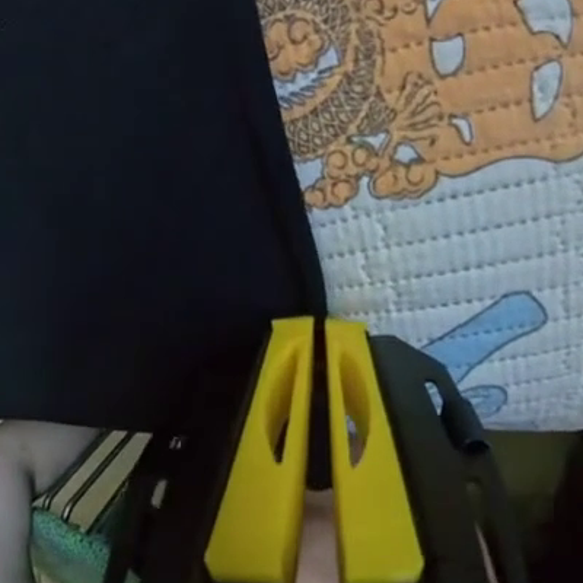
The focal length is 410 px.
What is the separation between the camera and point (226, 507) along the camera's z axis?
0.216 ft

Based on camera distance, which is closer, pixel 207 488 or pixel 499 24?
pixel 207 488

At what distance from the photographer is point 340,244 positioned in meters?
0.151

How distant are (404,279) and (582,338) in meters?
0.077

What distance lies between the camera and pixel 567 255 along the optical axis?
12.7 cm

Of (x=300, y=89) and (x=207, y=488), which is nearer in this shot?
(x=207, y=488)

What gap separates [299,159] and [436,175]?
4.9cm

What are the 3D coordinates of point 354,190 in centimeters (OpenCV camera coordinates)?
(2.2, -3.6, 14.4)

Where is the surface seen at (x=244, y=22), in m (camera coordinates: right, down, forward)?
(-0.019, -0.098, 0.134)

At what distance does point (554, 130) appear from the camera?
115mm

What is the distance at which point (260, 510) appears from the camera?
0.065 meters

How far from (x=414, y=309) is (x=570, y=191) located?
0.072 metres

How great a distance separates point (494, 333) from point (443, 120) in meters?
0.080

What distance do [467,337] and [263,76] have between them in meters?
0.124

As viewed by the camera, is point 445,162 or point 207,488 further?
point 445,162

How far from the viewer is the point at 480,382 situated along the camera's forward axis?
15.3 centimetres

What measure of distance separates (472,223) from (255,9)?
0.110 meters

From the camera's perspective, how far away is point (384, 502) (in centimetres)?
6.5

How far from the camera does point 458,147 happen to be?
0.420 feet

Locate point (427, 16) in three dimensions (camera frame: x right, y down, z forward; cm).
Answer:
(4.3, -9.3, 11.6)

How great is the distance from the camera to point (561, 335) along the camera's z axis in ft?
0.449
